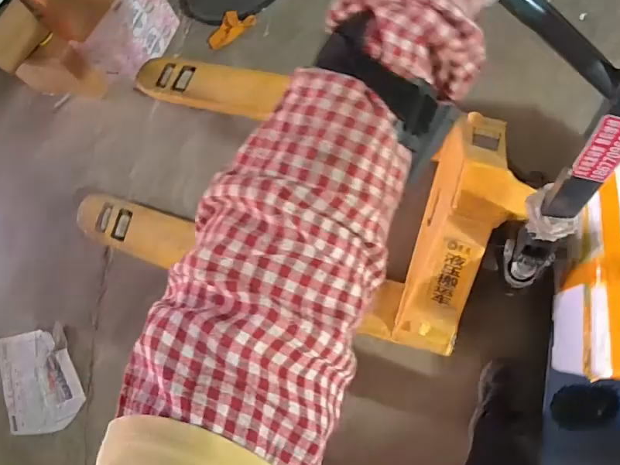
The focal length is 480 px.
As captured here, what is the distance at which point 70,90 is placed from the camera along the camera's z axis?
1688 mm

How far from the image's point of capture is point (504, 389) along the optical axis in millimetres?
1096

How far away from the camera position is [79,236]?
145.3 centimetres

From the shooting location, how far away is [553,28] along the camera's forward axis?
0.31 m

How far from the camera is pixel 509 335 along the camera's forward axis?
3.714 ft

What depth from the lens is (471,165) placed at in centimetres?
88.9

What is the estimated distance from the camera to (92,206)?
1489 millimetres

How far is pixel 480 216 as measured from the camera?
2.895 feet

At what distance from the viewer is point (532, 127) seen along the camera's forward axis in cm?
119.0
